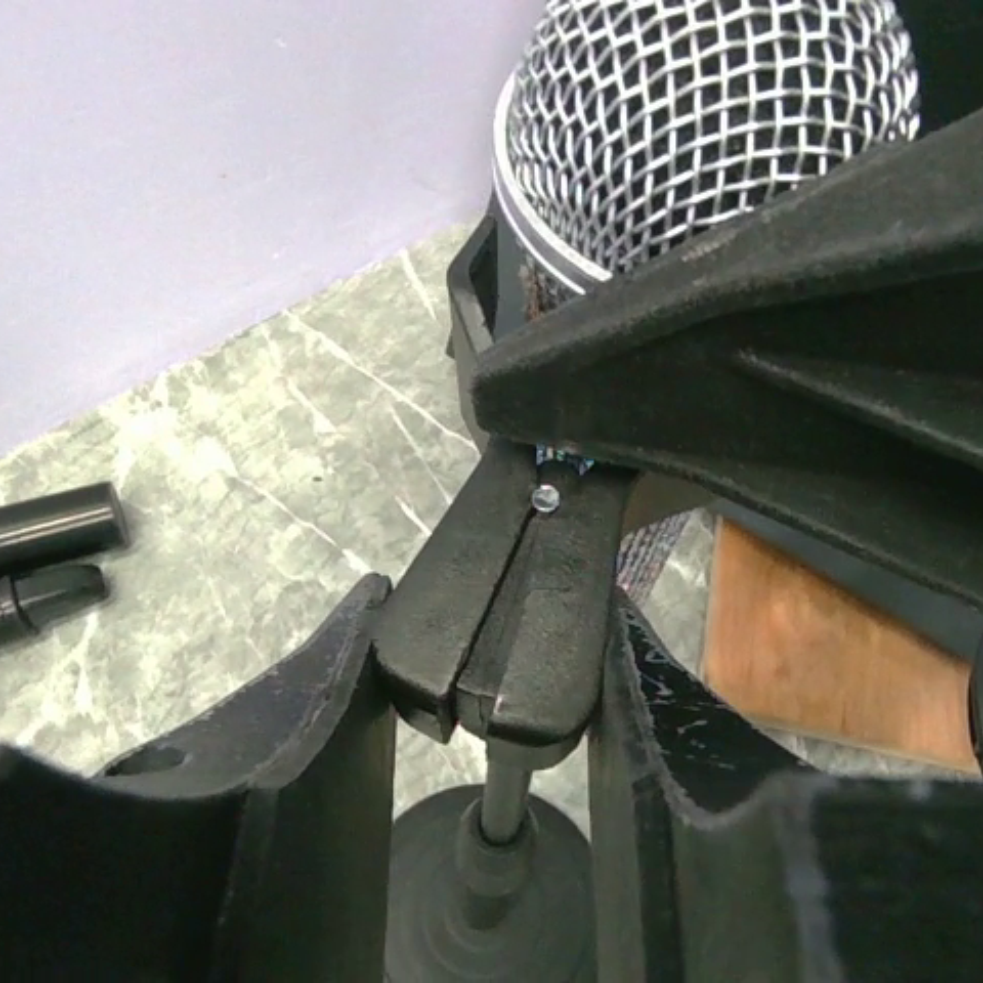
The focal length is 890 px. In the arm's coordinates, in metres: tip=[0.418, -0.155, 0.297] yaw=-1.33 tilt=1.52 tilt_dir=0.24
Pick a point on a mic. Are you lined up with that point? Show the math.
Mic: pixel (680, 103)
Spot straight below the gripper: (506, 600)
Gap right in the image ~ 0.014 m
Gap up in the image ~ 0.011 m
Image right, in the arm's axes = (cos(yaw), sin(yaw)) = (cos(-1.33), sin(-1.33)) = (0.238, -0.971)
Image up, in the arm's axes = (-sin(yaw), cos(yaw)) = (0.971, 0.238)
Move = gap right * image right + gap up * image up = 0.014 * (0.238, -0.971) + 0.011 * (0.971, 0.238) = (0.014, -0.011) m
New position = tip + move = (0.418, -0.155) + (0.014, -0.011) = (0.432, -0.166) m
Distance to move = sqrt(0.014**2 + (-0.011)**2) = 0.018 m
Lined up (within 0.02 m)? 0.018 < 0.02, so yes
